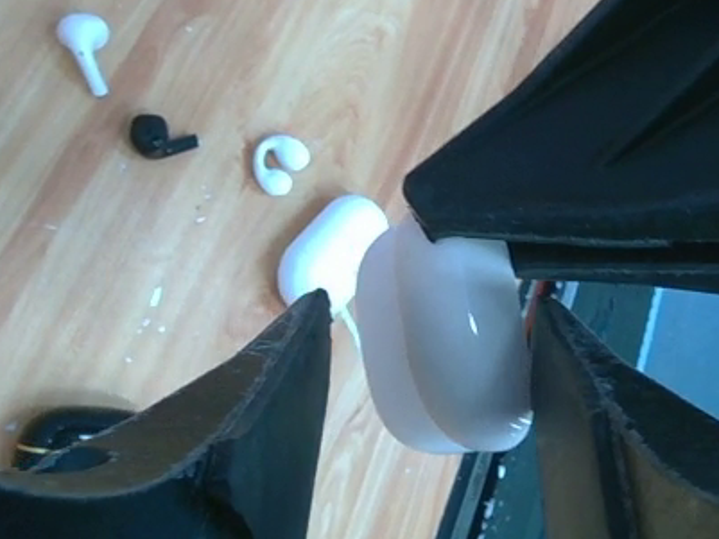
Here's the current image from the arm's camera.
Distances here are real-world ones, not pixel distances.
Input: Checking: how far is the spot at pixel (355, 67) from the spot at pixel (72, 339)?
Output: 193 mm
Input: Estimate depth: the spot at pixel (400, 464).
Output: 420 mm
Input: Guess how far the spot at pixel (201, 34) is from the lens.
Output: 342 mm
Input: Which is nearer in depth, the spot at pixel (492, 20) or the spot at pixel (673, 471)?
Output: the spot at pixel (673, 471)
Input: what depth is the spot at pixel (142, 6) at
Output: 323 mm
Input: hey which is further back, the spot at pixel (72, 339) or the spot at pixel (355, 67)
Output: the spot at pixel (355, 67)
